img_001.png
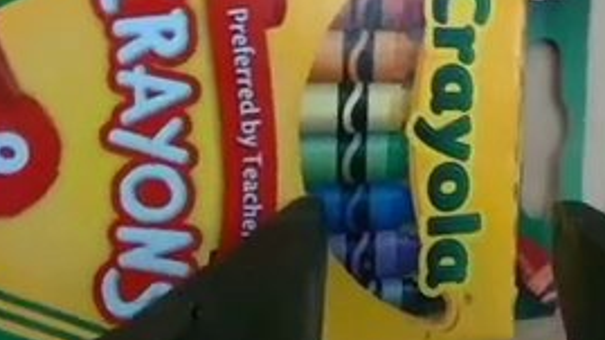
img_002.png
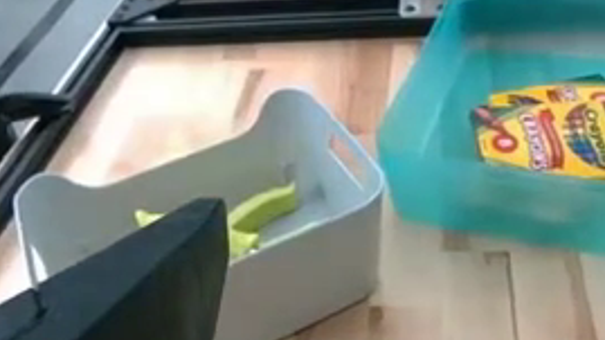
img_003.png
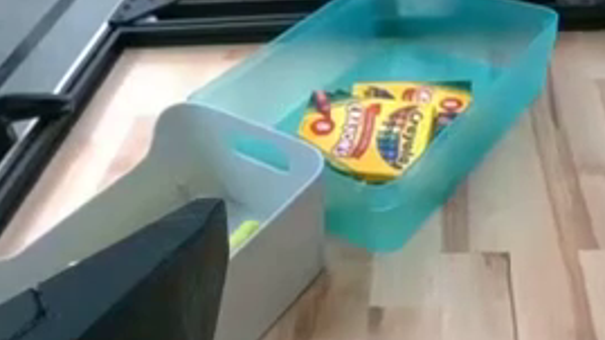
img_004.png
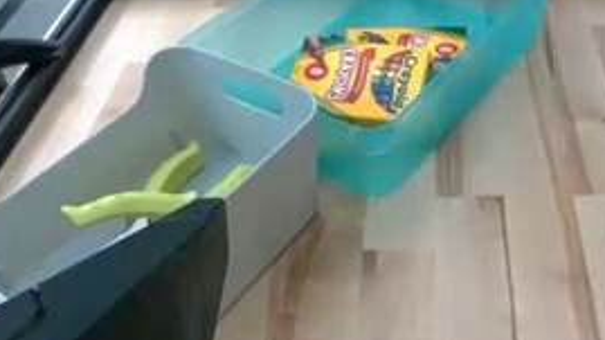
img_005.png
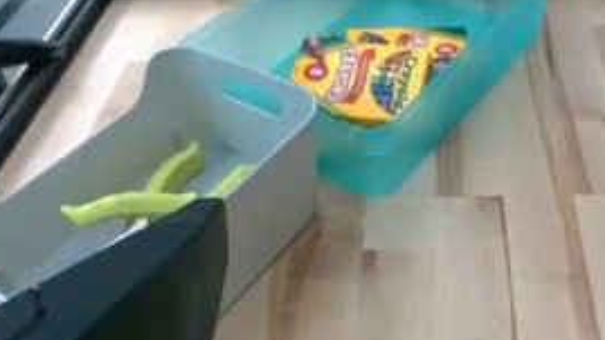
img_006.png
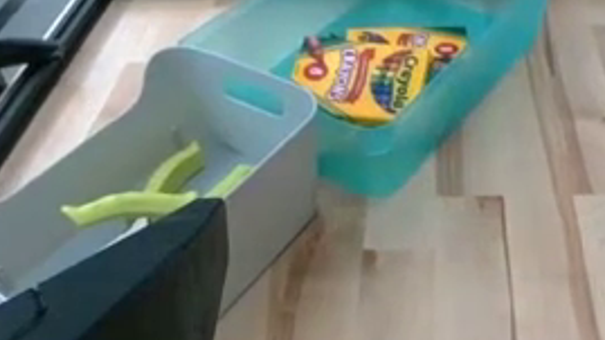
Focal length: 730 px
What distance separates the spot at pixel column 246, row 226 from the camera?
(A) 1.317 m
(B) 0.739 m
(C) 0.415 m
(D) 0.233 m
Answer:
C
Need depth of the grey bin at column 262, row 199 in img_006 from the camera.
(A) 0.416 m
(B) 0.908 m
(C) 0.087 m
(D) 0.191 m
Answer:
A
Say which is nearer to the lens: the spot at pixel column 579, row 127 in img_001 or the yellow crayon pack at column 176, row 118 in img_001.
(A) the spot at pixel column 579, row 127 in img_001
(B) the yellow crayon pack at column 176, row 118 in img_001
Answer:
B
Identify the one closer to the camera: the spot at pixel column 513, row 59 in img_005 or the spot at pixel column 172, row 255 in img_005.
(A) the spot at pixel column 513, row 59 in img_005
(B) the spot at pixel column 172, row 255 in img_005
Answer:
B
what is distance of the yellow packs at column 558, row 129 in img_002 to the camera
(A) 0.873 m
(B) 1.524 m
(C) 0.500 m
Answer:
C
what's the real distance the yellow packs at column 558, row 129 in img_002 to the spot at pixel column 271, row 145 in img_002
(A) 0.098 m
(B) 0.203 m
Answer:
B
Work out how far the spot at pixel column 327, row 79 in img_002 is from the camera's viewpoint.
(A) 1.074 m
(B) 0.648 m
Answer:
B
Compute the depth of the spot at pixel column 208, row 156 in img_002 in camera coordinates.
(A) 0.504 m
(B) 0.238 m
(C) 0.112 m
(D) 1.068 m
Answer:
A
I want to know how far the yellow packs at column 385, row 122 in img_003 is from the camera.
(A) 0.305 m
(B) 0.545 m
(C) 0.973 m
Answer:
B
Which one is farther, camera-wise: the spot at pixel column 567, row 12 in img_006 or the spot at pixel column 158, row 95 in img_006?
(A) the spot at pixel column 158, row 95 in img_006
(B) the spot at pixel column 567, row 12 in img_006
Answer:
B
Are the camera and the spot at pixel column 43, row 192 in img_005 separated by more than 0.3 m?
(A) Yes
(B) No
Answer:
A
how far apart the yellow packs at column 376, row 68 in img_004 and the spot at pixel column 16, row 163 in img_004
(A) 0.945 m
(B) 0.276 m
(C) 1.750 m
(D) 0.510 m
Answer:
B
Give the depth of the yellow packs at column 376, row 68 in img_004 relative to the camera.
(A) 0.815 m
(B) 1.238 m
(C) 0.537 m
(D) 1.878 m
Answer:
C
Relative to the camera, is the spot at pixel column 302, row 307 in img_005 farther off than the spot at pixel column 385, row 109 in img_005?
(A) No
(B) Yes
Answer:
A
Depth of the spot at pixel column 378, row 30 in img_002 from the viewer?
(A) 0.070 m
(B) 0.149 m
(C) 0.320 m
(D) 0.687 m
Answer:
D
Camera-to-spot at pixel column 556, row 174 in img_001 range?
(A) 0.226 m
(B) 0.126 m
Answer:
B
